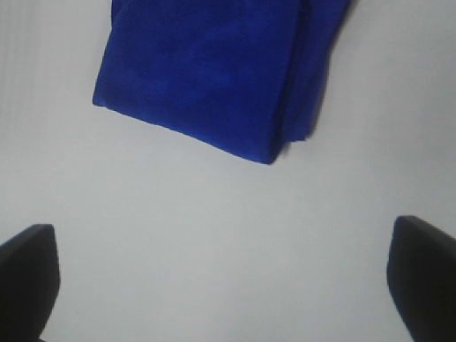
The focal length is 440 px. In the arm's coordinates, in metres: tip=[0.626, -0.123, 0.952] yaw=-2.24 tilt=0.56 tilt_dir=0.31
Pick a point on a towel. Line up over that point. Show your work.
Towel: at (220, 40)
Going straight down, the gripper lands at: (350, 166)
Gap right in the picture ≈ -0.091 m
Gap up in the picture ≈ 0.091 m
Picture right, in the arm's axes = (cos(yaw), sin(yaw)) = (cos(-2.24), sin(-2.24)) = (-0.620, -0.784)
Picture up, in the arm's axes = (-sin(yaw), cos(yaw)) = (0.784, -0.620)
Move = gap right × picture right + gap up × picture up = -0.091 × (-0.620, -0.784) + 0.091 × (0.784, -0.620) = (0.128, 0.015) m
Goal = tip + move = (0.626, -0.123) + (0.128, 0.015) = (0.754, -0.108) m
Length of the move = √(0.128² + 0.015²) = 0.129 m
Lined up before moving (within 0.02 m)? 0.129 ≥ 0.02, so no
